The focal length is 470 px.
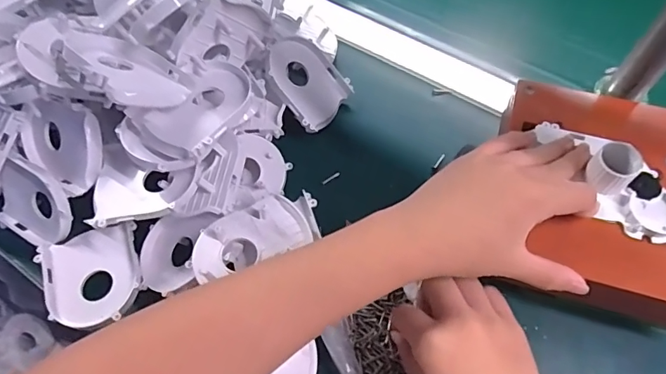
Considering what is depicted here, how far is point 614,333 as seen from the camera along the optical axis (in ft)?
1.119

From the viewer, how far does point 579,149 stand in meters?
0.322

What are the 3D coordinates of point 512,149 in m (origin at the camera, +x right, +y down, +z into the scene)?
(0.120, -0.025, 0.314)

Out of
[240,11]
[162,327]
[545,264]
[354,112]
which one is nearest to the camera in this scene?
[162,327]

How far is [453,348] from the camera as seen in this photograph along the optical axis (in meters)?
0.259

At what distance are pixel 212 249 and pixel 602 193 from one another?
26.5 centimetres

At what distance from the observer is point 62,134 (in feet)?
1.189

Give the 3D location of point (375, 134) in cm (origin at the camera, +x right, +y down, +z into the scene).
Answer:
(3.9, -4.8, 43.0)

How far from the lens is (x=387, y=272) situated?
268 mm

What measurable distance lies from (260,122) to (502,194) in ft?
0.714

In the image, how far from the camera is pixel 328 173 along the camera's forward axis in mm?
408

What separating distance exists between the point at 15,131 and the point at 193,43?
156 millimetres

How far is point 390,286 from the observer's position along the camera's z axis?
0.268 meters

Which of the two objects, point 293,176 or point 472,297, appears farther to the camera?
point 293,176

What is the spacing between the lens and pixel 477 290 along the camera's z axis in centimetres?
29.8

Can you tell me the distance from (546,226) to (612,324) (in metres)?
0.106

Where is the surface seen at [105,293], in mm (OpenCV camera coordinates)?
(-168, 79, 347)

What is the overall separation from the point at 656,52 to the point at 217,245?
334 mm

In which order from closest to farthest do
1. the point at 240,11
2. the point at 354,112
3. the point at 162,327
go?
1. the point at 162,327
2. the point at 240,11
3. the point at 354,112

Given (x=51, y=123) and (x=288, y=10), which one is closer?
(x=51, y=123)

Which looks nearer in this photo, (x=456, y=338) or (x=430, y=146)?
(x=456, y=338)

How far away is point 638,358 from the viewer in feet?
1.093

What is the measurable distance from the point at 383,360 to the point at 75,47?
11.68 inches
